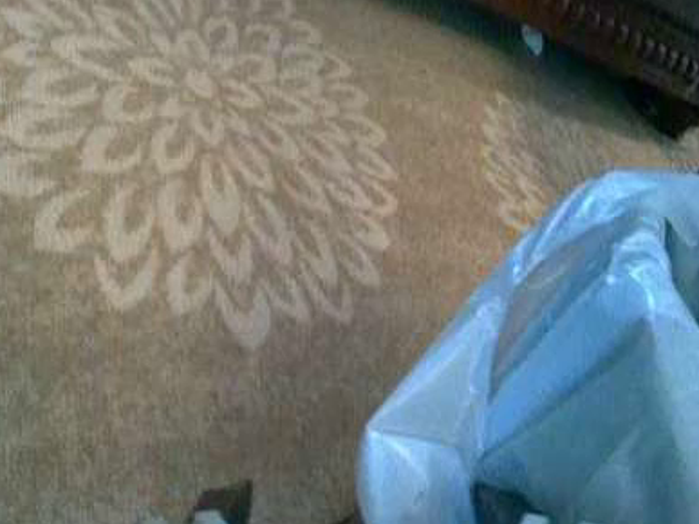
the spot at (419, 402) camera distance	0.20 meters
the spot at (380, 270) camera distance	0.58 meters
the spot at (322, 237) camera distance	0.56 meters
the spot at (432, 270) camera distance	0.62 meters
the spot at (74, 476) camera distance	0.34 meters
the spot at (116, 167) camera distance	0.47 meters
